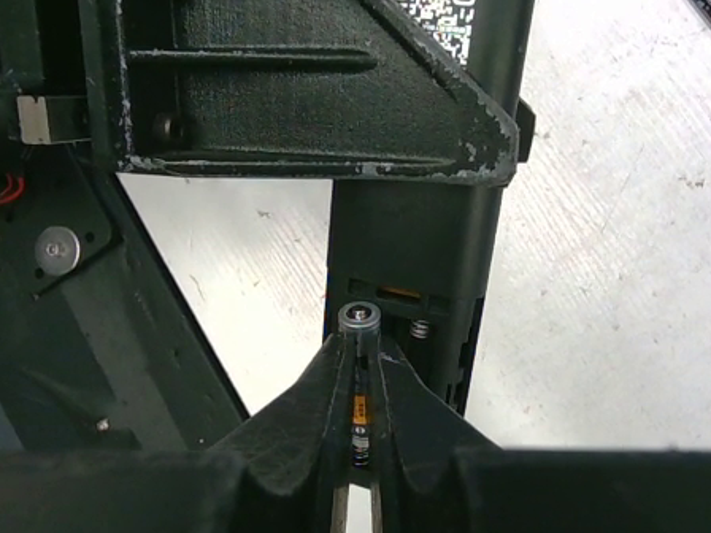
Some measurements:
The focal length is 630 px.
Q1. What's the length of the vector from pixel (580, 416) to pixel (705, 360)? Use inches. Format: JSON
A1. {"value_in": 2.6}

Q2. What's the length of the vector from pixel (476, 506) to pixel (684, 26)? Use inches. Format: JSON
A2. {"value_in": 13.7}

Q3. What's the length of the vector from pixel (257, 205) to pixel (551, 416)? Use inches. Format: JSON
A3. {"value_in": 7.7}

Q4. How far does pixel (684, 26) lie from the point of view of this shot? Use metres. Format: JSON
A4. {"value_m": 0.311}

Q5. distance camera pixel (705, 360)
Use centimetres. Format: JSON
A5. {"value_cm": 30.3}

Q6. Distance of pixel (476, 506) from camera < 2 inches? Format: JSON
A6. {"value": true}

